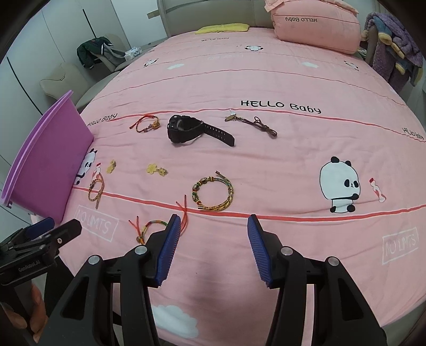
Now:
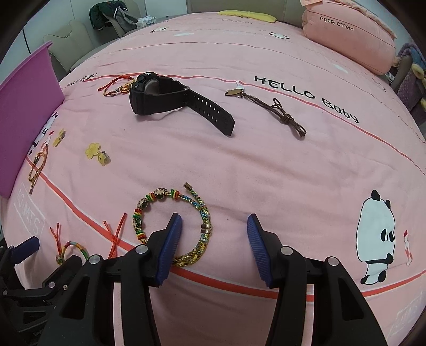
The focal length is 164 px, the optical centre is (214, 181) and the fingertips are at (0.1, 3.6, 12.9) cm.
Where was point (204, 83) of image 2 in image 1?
[209, 114]
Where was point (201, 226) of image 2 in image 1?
[228, 189]
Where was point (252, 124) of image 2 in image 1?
[245, 136]
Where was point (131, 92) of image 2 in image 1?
[168, 130]
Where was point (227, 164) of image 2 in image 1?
[236, 160]
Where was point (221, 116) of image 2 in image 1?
[226, 136]
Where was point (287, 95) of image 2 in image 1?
[263, 110]
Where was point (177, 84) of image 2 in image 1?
[195, 120]
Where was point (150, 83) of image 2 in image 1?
[179, 122]
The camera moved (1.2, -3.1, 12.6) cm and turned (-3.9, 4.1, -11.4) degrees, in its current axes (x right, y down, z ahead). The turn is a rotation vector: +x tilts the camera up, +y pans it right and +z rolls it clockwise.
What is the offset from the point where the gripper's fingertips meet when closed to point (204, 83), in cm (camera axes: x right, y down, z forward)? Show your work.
Match in image 1: (209, 114)
Lens distortion: too large to triangulate
Depth ≈ 20.9 cm
Right of the camera ≈ -1.5 cm
Down from the camera ≈ -14.4 cm
Offset = (right, down, depth) − fingertips = (-1.5, -14.4, 20.9) − (0.1, 3.6, 12.9) = (-1.6, -18.0, 8.0) cm
Between the fingers? no
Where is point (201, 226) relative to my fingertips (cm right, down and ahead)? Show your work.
Match in image 1: (228, 189)
Lens distortion: small
With the camera's turn undone = (228, 189) rotated by (3.9, -4.1, 11.4) degrees = (216, 179)
Shift in y = 179 − 226 = -47 px
Pixels from centre = 179 − 181 = -2 px
Depth = (focal length × move down − pixels from centre × move ahead) ÷ shift = (164 × (-3.1) − (-2) × 12.6) ÷ (-47) = (-508.4 − (-25.2)) ÷ (-47) = -483.2 ÷ (-47) = 10.3 cm
Right of the camera = (x − centre x) × depth ÷ focal length = (201 − 214) × 10.3 ÷ 164 = -0.8 cm
Down from the camera = (y − centre y) × depth ÷ focal length = (226 − 181) × 10.3 ÷ 164 = 2.8 cm
Offset = (right, down, depth) − fingertips = (-0.8, 2.8, 10.3) − (0.1, 3.6, 12.9) = (-0.9, -0.8, -2.6) cm
Between the fingers? maybe
